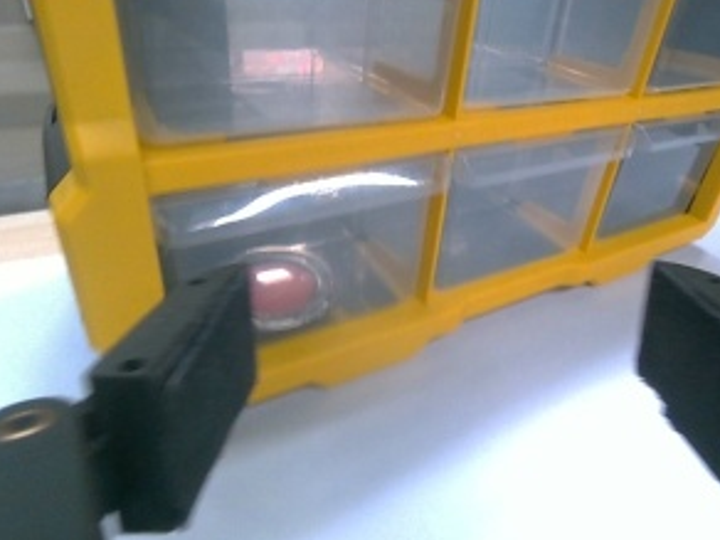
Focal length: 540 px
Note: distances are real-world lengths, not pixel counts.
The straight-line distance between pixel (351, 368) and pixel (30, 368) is 14.4 centimetres.
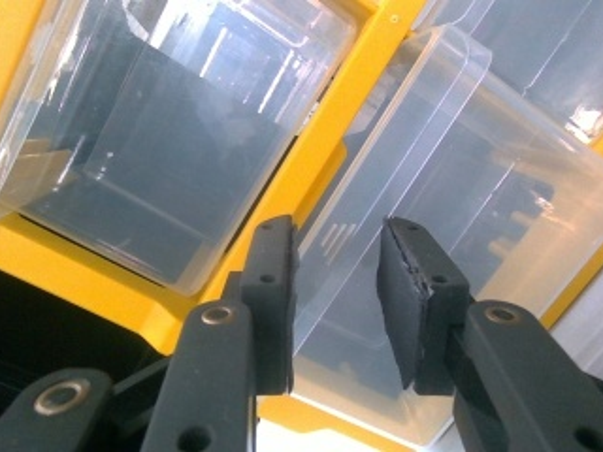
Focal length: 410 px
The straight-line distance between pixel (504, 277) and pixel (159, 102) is 12.9 centimetres.
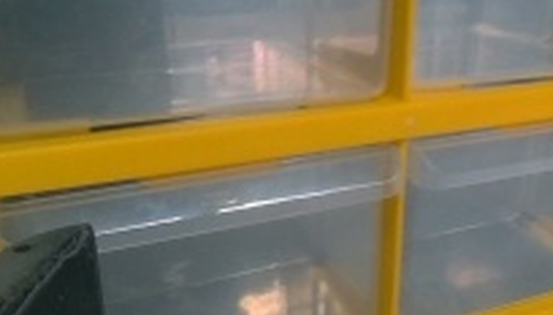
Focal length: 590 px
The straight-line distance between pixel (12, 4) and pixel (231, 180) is 6.9 centimetres.
